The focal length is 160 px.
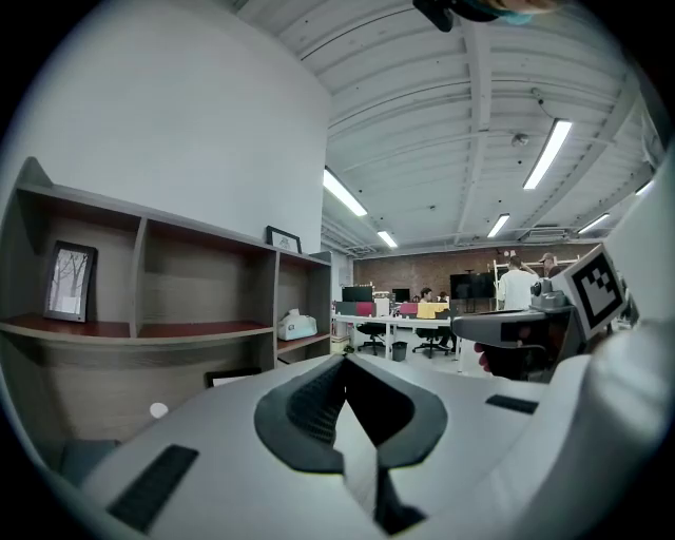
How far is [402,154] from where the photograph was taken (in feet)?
5.62

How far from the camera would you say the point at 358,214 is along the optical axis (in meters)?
2.53

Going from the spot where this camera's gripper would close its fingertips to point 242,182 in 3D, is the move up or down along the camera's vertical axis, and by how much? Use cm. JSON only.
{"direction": "up", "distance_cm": 35.0}

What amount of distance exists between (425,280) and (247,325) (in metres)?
5.12

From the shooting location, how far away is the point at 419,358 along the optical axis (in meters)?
2.42

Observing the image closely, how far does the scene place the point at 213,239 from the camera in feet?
0.99

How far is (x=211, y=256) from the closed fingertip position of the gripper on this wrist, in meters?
0.45

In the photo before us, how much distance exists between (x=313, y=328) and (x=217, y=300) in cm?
32.3

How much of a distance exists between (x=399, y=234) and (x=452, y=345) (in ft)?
10.14

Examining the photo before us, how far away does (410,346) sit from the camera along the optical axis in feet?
10.12

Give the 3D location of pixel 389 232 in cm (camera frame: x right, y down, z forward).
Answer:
(136.9, -109.7, 420.1)

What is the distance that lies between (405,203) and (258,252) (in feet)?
10.20

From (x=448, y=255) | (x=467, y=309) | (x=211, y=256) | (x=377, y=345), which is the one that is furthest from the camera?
(x=448, y=255)

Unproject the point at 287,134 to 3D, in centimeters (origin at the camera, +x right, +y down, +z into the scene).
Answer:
(-25.1, -66.1, 60.0)

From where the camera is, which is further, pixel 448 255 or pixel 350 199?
pixel 448 255

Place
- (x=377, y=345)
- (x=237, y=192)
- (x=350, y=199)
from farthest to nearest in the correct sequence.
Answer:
(x=377, y=345), (x=350, y=199), (x=237, y=192)

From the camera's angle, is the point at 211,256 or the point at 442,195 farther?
the point at 442,195

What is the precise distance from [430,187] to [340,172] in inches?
60.53

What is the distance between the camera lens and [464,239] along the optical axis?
13.323 feet

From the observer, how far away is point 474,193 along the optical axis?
77.86 inches

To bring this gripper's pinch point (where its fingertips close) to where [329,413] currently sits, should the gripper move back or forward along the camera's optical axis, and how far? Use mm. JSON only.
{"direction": "back", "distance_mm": 30}

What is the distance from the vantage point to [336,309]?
9.473 ft

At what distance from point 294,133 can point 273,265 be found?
0.73 metres

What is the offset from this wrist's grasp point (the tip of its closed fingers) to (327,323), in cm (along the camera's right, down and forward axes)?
(-5.6, 14.3, 48.5)

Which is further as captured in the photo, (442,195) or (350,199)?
(442,195)

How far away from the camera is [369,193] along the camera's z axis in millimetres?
2608

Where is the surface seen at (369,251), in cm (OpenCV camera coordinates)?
(99.8, -70.0, 525.5)
